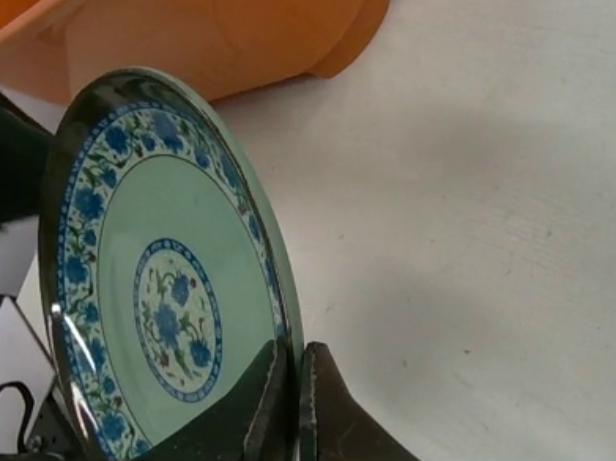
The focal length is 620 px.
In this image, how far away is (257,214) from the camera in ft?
0.50

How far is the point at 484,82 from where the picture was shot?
344mm

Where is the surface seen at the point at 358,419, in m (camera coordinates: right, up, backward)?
(0.008, -0.029, -0.093)

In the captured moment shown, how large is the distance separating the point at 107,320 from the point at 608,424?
20.5cm

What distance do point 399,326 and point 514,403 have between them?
0.08 m

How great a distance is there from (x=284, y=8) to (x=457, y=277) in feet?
0.61

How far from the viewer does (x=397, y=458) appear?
7.7 cm

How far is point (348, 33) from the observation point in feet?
1.33

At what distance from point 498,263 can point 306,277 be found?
134 mm

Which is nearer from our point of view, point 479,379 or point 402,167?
point 479,379

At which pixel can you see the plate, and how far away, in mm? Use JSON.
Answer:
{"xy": [158, 298], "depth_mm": 204}

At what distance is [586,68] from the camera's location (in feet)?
1.00

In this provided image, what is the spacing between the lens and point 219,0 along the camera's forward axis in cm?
35.4

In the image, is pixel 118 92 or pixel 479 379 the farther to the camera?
pixel 479 379

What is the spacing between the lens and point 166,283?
20.0 centimetres

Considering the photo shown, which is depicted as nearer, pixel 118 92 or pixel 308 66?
pixel 118 92

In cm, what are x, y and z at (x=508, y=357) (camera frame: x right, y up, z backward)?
(9.5, -6.0, -28.5)

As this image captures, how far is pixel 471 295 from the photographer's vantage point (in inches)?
12.16
